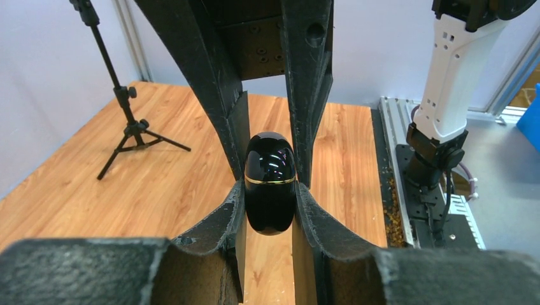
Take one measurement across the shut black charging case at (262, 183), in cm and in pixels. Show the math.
Actual span ~ 2.0 cm
Edge pixels: (244, 183), (294, 183)
Apparent span = 294 - 244 = 50 px
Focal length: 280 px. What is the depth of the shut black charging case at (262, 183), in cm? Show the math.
Depth = focal length * actual span / apparent span = 280 * 2.0 / 50 = 11.2 cm
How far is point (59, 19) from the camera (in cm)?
57.4
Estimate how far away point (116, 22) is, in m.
0.735
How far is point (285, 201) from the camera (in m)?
0.113
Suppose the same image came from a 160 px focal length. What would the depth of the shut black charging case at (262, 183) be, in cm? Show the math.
Depth = focal length * actual span / apparent span = 160 * 2.0 / 50 = 6.4 cm
